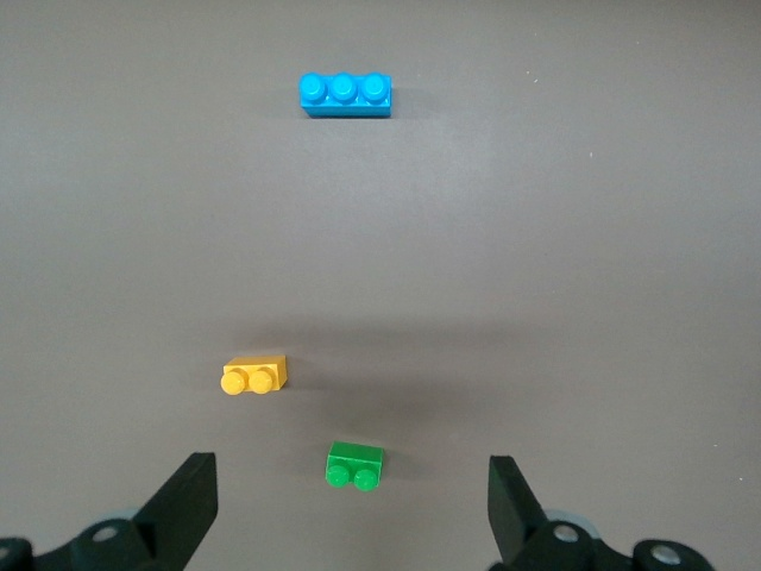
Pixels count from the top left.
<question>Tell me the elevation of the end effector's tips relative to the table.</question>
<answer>The tool tip's height over the table is 38.1 cm.</answer>
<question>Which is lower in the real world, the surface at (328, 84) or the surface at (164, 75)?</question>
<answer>Of the surface at (328, 84) and the surface at (164, 75), the surface at (164, 75) is lower.</answer>
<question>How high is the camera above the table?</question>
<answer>The camera is 53.5 cm above the table.</answer>
